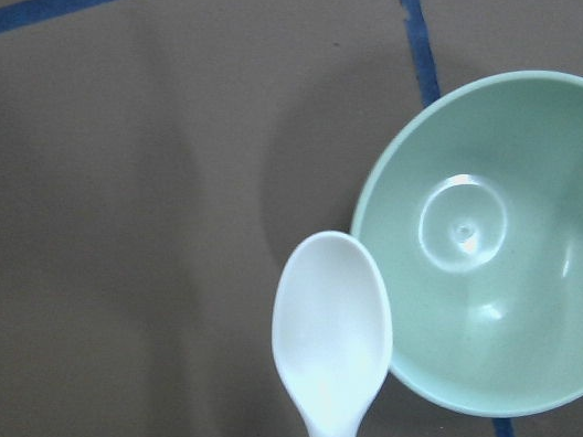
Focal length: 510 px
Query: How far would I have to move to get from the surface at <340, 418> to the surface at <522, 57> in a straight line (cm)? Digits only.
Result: 18.9
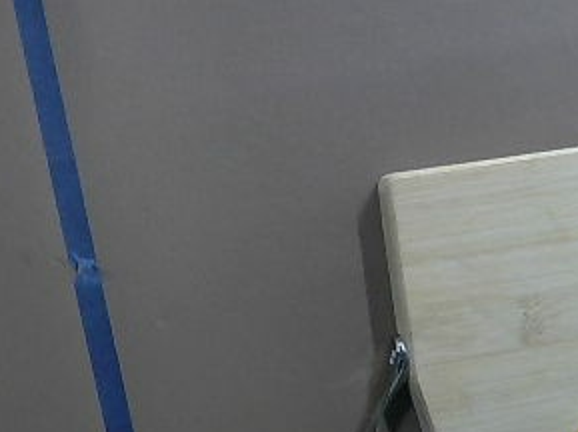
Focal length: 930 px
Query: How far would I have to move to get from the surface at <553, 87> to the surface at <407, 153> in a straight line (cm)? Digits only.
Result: 6.7
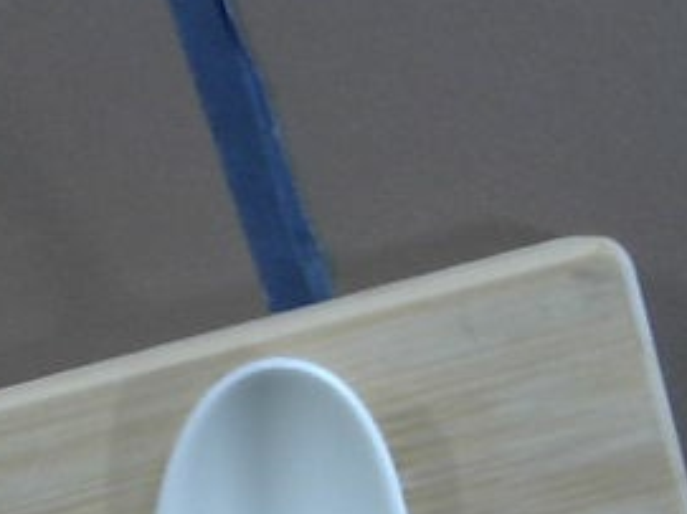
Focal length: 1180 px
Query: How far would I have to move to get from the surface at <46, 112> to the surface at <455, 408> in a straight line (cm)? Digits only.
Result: 7.1
